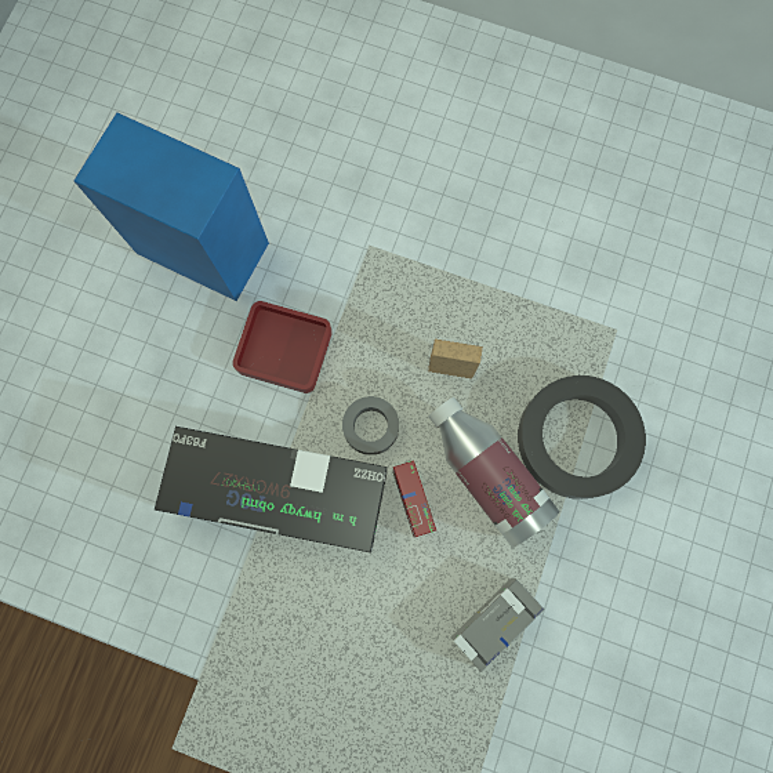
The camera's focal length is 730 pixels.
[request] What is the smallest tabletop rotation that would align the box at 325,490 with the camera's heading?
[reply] 79°
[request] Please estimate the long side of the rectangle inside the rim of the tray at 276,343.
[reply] 0.071 m
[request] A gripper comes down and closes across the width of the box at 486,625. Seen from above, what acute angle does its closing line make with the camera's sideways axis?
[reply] 48°
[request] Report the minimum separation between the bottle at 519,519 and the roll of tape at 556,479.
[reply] 0.006 m
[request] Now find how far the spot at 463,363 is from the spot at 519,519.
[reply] 0.145 m
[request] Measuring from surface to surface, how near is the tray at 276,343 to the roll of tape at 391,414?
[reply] 0.040 m
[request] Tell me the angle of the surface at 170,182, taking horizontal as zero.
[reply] 0°
